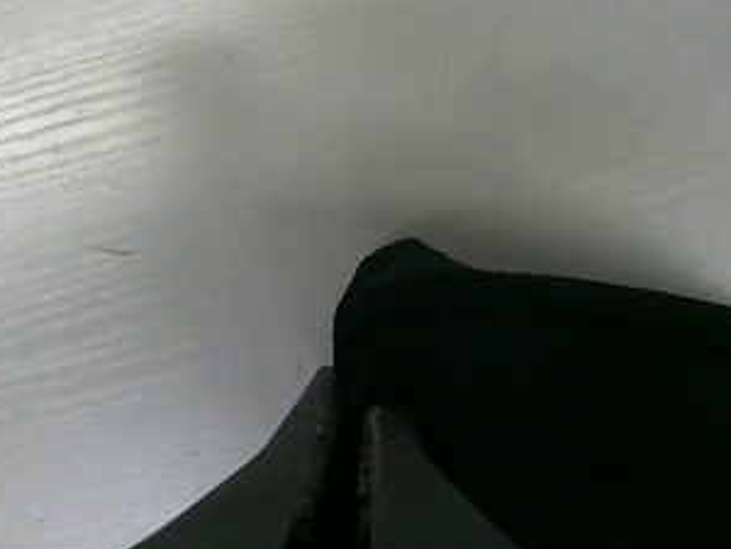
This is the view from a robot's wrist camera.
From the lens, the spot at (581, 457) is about 0.286 metres away.
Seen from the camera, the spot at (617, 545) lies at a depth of 0.299 metres.
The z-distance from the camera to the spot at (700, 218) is 0.321 metres.
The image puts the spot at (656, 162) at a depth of 0.315 metres.
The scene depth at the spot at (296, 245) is 0.299 metres.
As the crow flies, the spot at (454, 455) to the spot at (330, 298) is 0.063 metres.
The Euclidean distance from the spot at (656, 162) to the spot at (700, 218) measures 0.026 metres.
